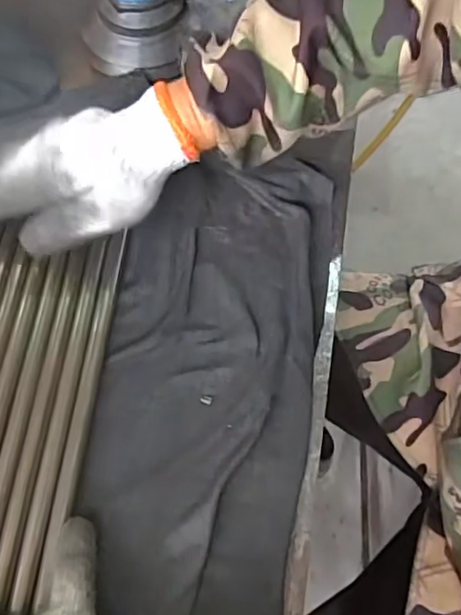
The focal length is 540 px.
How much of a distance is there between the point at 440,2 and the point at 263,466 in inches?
11.73

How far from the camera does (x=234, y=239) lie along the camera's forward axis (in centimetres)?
42.6

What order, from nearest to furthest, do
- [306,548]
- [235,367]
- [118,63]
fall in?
[306,548] < [235,367] < [118,63]

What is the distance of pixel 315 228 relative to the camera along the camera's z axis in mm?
425

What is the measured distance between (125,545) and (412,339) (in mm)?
302

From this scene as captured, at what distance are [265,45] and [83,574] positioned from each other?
33.7cm

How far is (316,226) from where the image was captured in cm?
42.5

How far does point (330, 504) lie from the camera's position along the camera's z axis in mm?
1022

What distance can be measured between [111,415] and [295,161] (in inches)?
9.82

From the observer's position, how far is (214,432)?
363 millimetres

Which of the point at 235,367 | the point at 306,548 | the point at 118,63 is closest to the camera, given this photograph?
the point at 306,548

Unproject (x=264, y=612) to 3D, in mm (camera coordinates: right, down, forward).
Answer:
(18, 182, 324)

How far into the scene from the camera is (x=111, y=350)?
1.246 feet

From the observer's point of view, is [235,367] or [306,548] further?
[235,367]

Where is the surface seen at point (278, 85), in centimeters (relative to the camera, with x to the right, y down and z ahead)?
(2.8, -14.1, 34.8)

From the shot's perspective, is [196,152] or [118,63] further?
[118,63]

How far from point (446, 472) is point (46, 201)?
314mm

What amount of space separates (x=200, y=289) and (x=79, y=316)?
0.093 m

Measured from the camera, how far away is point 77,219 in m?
0.352

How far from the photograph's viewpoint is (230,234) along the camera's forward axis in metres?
0.427

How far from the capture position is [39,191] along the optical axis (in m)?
0.349

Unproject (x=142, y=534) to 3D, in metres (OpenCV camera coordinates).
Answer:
(-0.056, 0.142, 0.330)

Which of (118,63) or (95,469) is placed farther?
(118,63)
